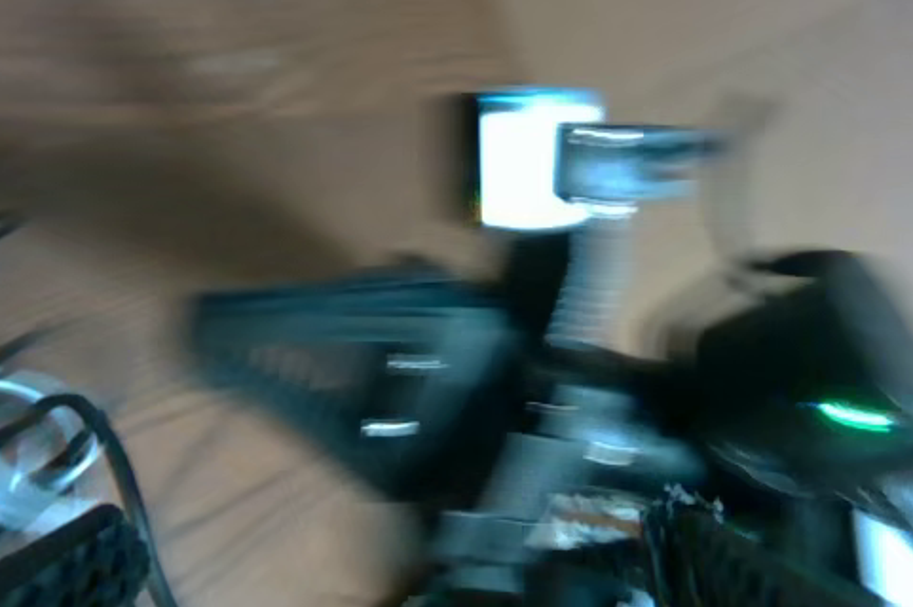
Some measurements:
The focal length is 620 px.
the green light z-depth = 16.7 cm
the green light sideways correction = 12.6 cm right
